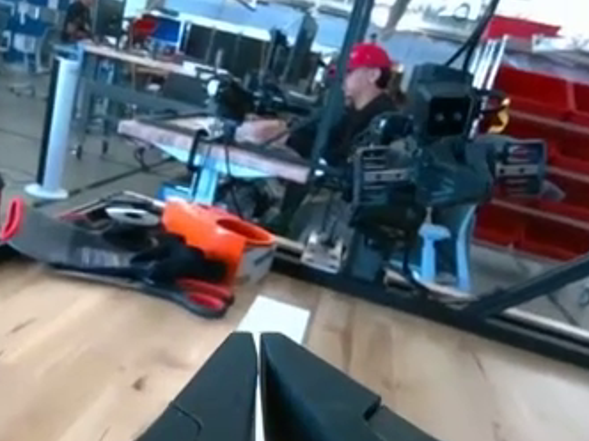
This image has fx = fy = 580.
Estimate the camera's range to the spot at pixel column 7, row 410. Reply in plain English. From the lens, the spot at pixel column 7, row 410 is about 35.0cm away.
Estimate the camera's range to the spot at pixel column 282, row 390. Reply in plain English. From the lens, the spot at pixel column 282, row 390 is about 8.3cm away.
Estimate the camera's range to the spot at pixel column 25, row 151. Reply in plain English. From the lens, the spot at pixel column 25, row 151 is about 399.1cm away.
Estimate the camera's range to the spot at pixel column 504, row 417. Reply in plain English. From the lens, the spot at pixel column 504, row 417 is about 56.4cm away.
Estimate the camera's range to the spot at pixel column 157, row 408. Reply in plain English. From the lens, the spot at pixel column 157, row 408 is about 40.6cm away.
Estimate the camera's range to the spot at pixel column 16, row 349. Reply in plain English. From the lens, the spot at pixel column 16, row 349 is about 42.0cm away.
